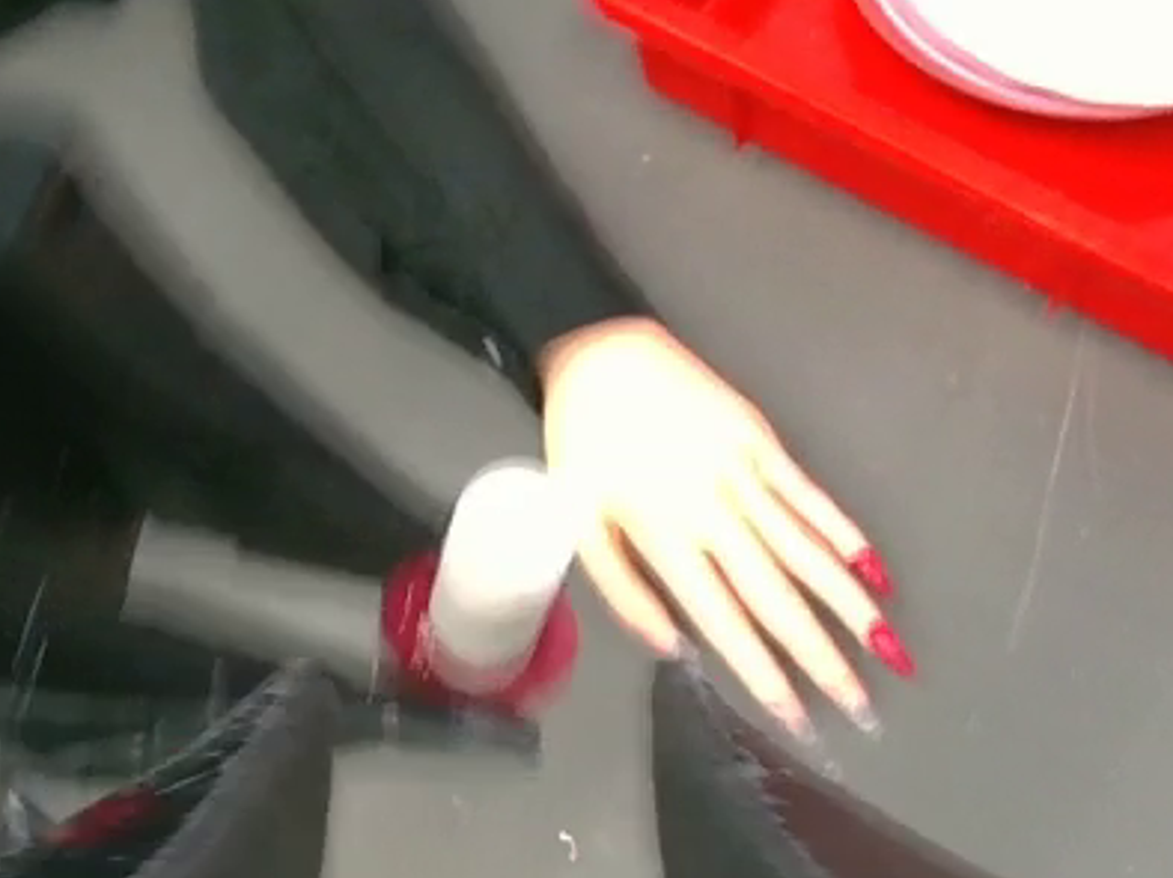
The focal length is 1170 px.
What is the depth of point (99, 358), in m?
0.14
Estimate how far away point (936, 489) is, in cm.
45.3
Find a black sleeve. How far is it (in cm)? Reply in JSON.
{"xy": [340, 66], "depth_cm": 50.2}
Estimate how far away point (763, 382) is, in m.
0.48
